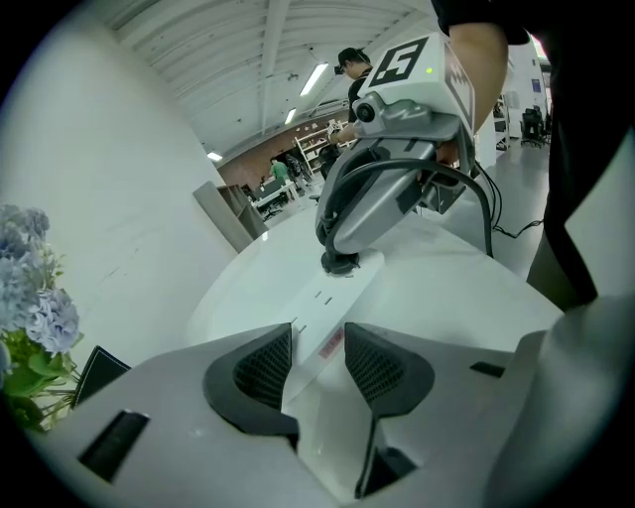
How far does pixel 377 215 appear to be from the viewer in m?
0.094

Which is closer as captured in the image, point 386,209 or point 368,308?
point 386,209

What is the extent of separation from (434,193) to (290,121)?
582.4 centimetres

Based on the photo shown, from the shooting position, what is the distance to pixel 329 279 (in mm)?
135

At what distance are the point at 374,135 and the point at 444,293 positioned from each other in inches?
5.90

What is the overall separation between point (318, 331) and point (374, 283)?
61 mm

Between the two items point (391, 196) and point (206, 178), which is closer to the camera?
point (391, 196)

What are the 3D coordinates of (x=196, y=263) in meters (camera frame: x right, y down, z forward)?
(-0.477, 0.042, 0.496)

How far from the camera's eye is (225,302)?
231mm

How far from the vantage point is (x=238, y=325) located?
0.172 m

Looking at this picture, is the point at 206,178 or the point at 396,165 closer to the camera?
the point at 396,165

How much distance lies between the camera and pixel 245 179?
13.973 feet

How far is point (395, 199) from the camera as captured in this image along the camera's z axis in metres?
0.089

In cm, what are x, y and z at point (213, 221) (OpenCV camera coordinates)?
(-64.6, -19.3, 81.0)

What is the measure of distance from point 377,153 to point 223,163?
5.694 meters

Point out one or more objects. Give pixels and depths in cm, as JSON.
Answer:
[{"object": "power strip", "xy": [333, 332], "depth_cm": 11.2}, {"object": "plug", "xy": [340, 265], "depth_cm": 12.6}]

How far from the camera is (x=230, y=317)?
0.633 feet

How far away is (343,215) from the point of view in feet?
0.347
